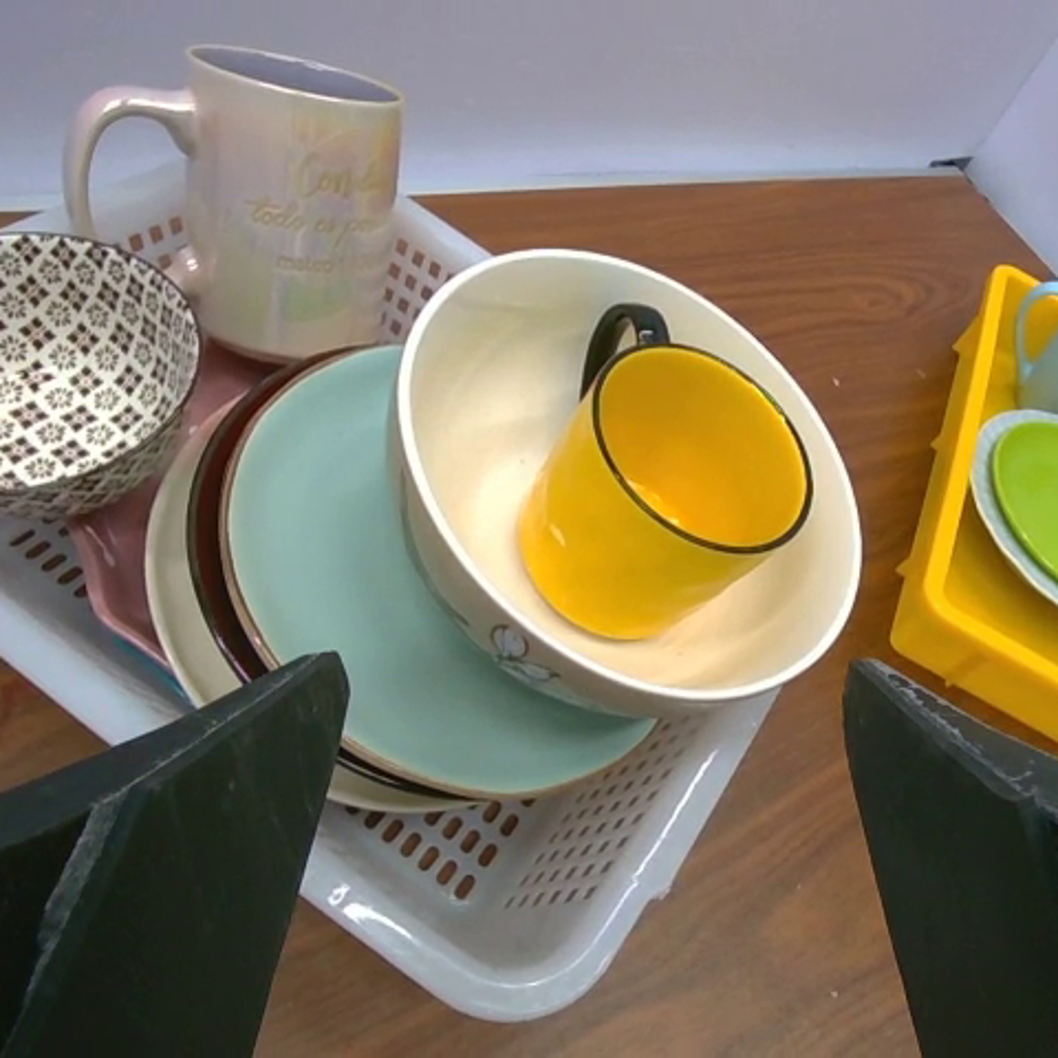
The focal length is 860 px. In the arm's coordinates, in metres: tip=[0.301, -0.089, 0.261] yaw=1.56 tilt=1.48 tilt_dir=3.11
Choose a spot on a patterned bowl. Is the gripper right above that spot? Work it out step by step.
Patterned bowl: at (58, 342)
Spot straight below the gripper: (441, 939)
Offset right in the image ≈ -0.186 m
Offset up in the image ≈ 0.195 m
Image right, in the arm's axes = (cos(yaw), sin(yaw)) = (cos(1.56), sin(1.56)) = (0.011, 1.000)
Image up, in the arm's axes = (-sin(yaw), cos(yaw)) = (-1.000, 0.011)
Move = offset right * image right + offset up * image up = -0.186 * (0.011, 1.000) + 0.195 * (-1.000, 0.011) = (-0.197, -0.184) m
New position = tip + move = (0.301, -0.089) + (-0.197, -0.184) = (0.104, -0.273) m
Length of the move = sqrt((-0.197)^2 + (-0.184)^2) = 0.270 m
Lined up (within 0.02 m)? 0.270 >= 0.02, so no
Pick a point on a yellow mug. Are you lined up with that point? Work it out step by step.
Yellow mug: at (675, 483)
Spot straight below the gripper: (441, 939)
Offset right in the image ≈ 0.066 m
Offset up in the image ≈ 0.165 m
Image right, in the arm's axes = (cos(yaw), sin(yaw)) = (cos(1.56), sin(1.56)) = (0.011, 1.000)
Image up, in the arm's axes = (-sin(yaw), cos(yaw)) = (-1.000, 0.011)
Move = offset right * image right + offset up * image up = 0.066 * (0.011, 1.000) + 0.165 * (-1.000, 0.011) = (-0.164, 0.068) m
New position = tip + move = (0.301, -0.089) + (-0.164, 0.068) = (0.137, -0.021) m
Length of the move = sqrt((-0.164)^2 + 0.068^2) = 0.178 m
Lined up (within 0.02 m)? 0.178 >= 0.02, so no
